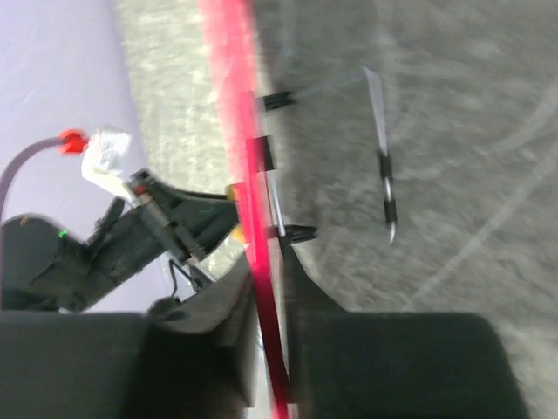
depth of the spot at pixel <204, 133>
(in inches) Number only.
21.0
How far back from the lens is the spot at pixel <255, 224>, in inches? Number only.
4.1
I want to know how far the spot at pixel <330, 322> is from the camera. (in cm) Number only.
3.3
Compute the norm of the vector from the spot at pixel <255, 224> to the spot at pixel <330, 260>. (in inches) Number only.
12.6
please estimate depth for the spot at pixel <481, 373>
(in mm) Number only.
30
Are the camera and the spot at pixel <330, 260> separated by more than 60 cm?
no
